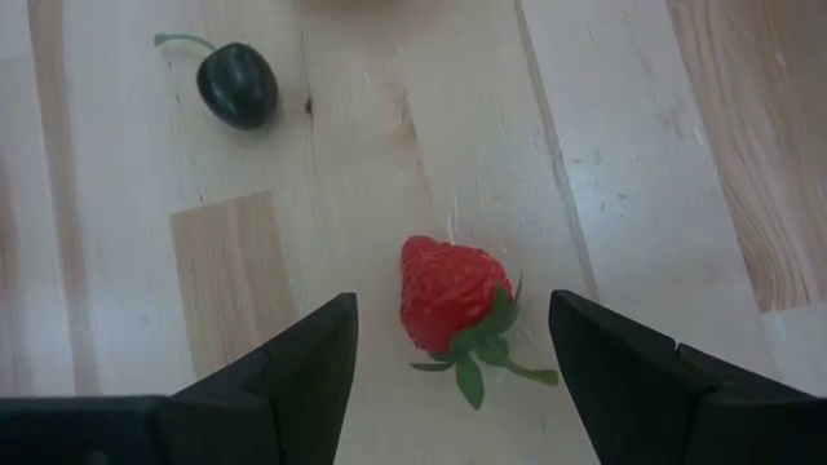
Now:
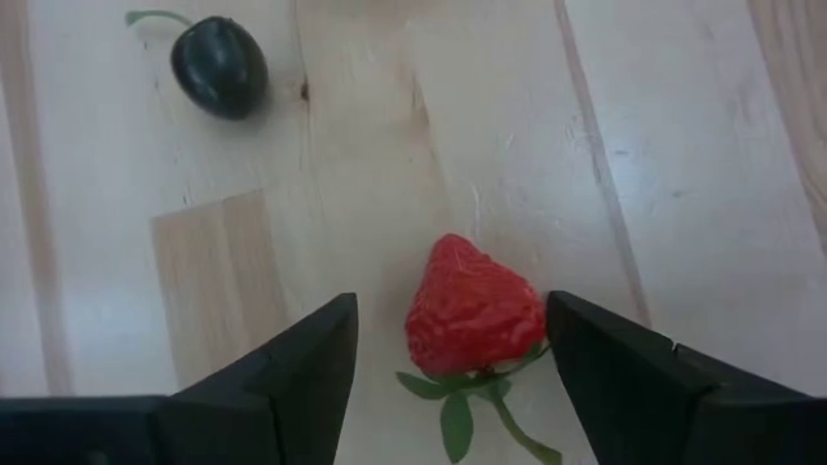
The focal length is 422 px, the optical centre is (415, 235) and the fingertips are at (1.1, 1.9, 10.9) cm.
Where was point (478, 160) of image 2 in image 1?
[457, 168]
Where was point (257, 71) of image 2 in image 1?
[270, 88]
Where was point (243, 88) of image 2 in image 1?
[258, 103]
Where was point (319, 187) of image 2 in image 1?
[321, 188]
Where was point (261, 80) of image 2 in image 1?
[273, 96]
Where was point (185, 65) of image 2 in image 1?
[209, 83]
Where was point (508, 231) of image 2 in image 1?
[482, 227]
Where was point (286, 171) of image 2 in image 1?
[291, 173]
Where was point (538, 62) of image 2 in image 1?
[507, 85]
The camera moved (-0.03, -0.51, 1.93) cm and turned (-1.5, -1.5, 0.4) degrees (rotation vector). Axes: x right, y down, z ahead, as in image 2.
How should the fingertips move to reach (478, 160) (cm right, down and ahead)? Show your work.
In image 1: (457, 168)
Lens distortion: small
With the camera's turn undone = (457, 168) rotated by (1.5, 1.5, -0.4) degrees = (468, 156)
Parallax in x = 468 − 478 = -10 px
Pixels from centre = 468 − 415 = 53 px
Depth = (focal length × move right − pixels from centre × move ahead) ÷ parallax = (422 × (-0.03) − 53 × 1.93) ÷ (-10) = (-12.66 − 102.29) ÷ (-10) = -114.95 ÷ (-10) = 11.5 cm
Right of the camera = (x − centre x) × depth ÷ focal length = (478 − 415) × 11.5 ÷ 422 = 1.7 cm
Down from the camera = (y − centre y) × depth ÷ focal length = (160 − 235) × 11.5 ÷ 422 = -2.0 cm
From the fingertips = (right, down, depth) − fingertips = (1.7, -2.0, 11.5) − (1.1, 1.9, 10.9) = (0.6, -3.9, 0.6) cm
Between the fingers? no
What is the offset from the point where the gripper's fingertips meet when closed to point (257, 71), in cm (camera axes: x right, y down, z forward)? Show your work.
In image 1: (270, 88)
Lens distortion: small
With the camera's turn undone = (270, 88) rotated by (1.5, 1.5, -0.4) degrees = (280, 78)
Parallax in x = 280 − 257 = 23 px
Pixels from centre = 280 − 415 = -135 px
Depth = (focal length × move right − pixels from centre × move ahead) ÷ parallax = (422 × (-0.03) − (-135) × 1.93) ÷ 23 = (-12.66 − (-260.55)) ÷ 23 = 247.89 ÷ 23 = 10.8 cm
Right of the camera = (x − centre x) × depth ÷ focal length = (257 − 415) × 10.8 ÷ 422 = -4.0 cm
Down from the camera = (y − centre y) × depth ÷ focal length = (71 − 235) × 10.8 ÷ 422 = -4.2 cm
From the fingertips = (right, down, depth) − fingertips = (-4.0, -4.2, 10.8) − (1.1, 1.9, 10.9) = (-5.1, -6.1, -0.1) cm
Between the fingers? no
